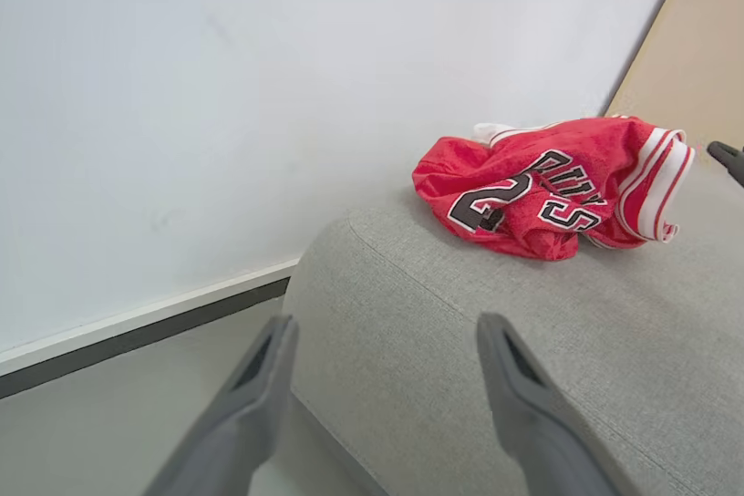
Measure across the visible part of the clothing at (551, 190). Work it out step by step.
Physical size ≈ 21.7 cm
Edge pixels: (421, 198), (679, 183)
Size in the image = √((679 - 421)² + (198 - 183)²) = 258 px
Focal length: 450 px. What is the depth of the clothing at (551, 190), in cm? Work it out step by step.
Distance = focal length · physical size / size in the image = 450 · 21.7 / 258 = 37.8 cm
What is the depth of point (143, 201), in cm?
52.5
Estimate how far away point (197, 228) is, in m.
0.60
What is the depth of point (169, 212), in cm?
56.0
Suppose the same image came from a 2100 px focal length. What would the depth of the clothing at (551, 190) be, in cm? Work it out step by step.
Distance = focal length · physical size / size in the image = 2100 · 21.7 / 258 = 176.6 cm
